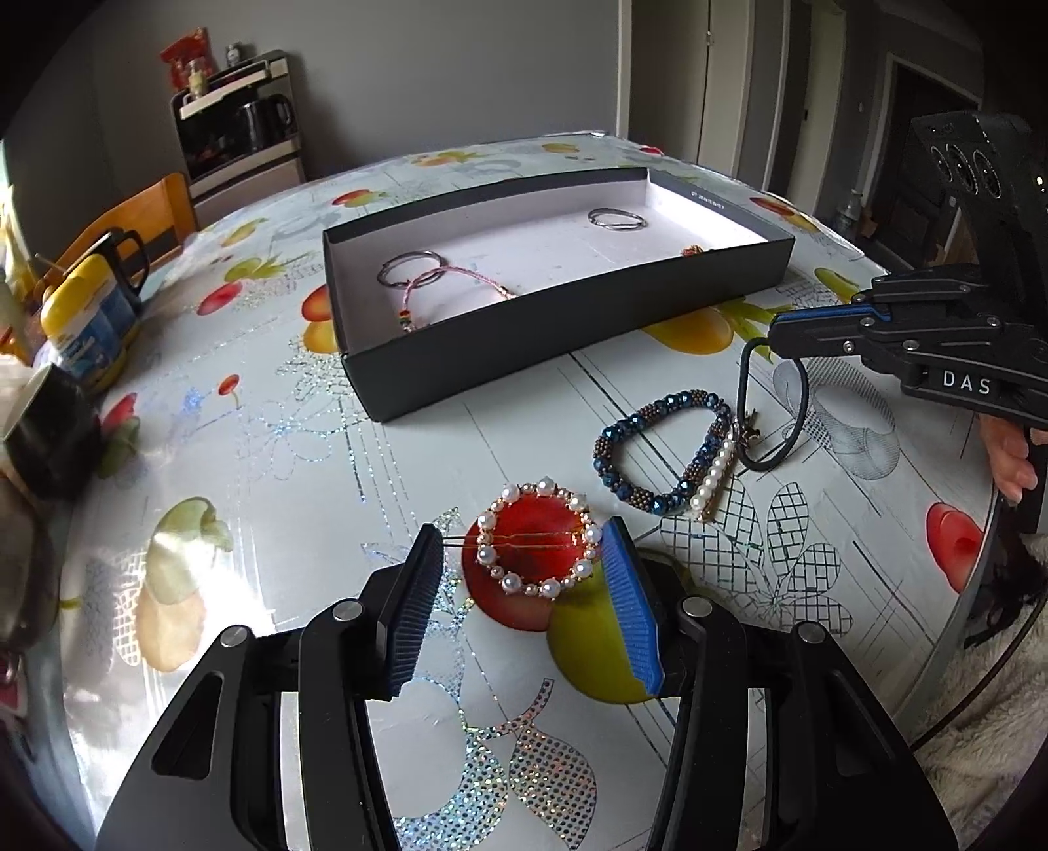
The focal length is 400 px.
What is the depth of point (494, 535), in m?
0.127
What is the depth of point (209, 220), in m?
0.706
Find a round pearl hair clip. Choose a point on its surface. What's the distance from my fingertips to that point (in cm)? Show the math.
Where the fingertips would meet: at (524, 537), depth: about 13.1 cm
Round pearl hair clip: at (511, 583), depth: about 11.8 cm
Forward = object depth - fingertip depth = 11.8 - 13.1 = -1.3 cm
Right of the fingertips: about -0.4 cm
Down from the fingertips: about 1.2 cm
Distance = sqrt(forward^2 + right^2 + down^2) = sqrt((-1.3)^2 + (-0.4)^2 + 1.2^2) = 1.8 cm
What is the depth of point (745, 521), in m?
0.135
